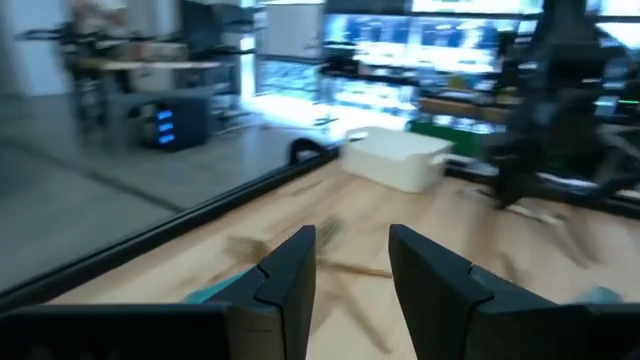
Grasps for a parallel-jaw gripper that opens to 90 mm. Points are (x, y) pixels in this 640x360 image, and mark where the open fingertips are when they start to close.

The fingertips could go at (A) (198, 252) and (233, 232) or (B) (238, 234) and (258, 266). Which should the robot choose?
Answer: B

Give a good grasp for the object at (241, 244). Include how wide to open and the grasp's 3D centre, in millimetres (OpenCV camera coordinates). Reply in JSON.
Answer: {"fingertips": [[214, 254], [246, 234]], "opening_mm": 56, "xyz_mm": [-116, 77, 408]}

